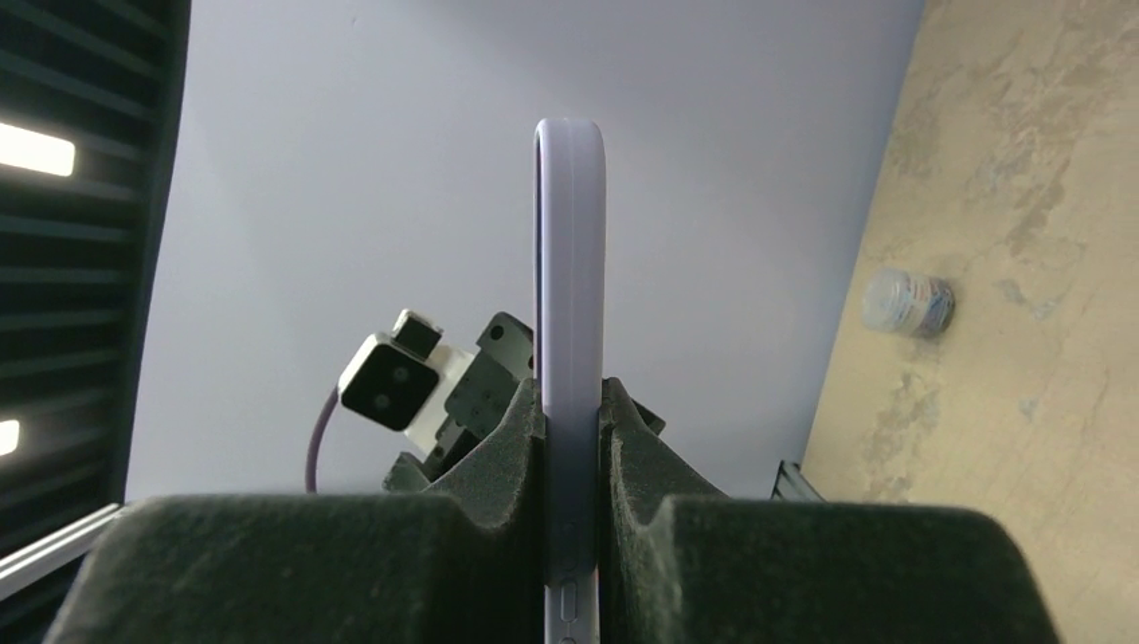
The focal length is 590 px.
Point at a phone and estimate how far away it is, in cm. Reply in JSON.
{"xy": [567, 137], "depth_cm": 10.3}
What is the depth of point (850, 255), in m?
0.742
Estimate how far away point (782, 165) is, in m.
0.734
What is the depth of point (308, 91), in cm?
75.5
